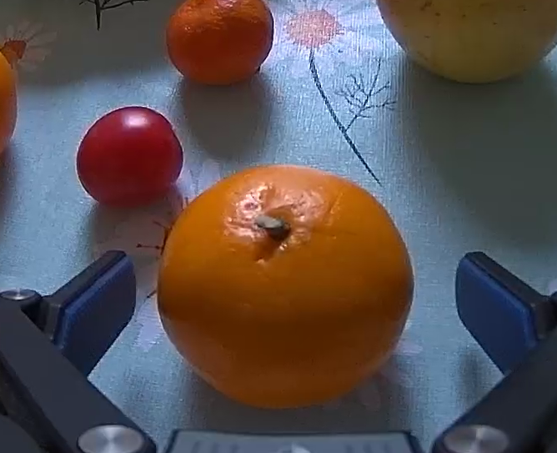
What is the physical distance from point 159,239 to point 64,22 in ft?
0.41

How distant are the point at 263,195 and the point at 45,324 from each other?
0.163ft

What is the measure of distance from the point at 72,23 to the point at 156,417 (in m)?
0.17

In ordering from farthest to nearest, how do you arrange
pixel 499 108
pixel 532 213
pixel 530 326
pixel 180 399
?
pixel 499 108 > pixel 532 213 > pixel 180 399 > pixel 530 326

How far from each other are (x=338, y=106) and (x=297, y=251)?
0.11 metres

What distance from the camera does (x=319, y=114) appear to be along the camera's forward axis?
214 millimetres

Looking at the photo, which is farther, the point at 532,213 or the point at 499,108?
the point at 499,108

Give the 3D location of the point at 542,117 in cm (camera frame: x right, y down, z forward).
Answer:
(9.4, -3.6, 20.5)

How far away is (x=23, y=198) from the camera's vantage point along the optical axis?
8.08 inches

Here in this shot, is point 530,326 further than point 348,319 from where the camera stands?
No

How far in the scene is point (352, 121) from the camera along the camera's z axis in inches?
8.34

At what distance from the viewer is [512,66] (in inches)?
7.52

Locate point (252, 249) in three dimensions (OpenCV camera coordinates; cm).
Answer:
(-0.5, 0.4, 11.9)

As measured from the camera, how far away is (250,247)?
0.12 meters

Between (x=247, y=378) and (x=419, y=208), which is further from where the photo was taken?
(x=419, y=208)

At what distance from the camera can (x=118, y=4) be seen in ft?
0.84

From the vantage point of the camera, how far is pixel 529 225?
184mm

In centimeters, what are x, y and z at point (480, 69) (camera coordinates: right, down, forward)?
(6.7, -5.0, 19.2)

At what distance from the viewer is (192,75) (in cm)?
21.5

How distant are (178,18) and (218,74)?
0.99 inches

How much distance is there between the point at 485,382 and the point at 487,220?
0.172 feet

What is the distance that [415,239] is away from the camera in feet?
0.61

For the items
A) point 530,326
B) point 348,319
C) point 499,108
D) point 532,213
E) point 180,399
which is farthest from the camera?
point 499,108
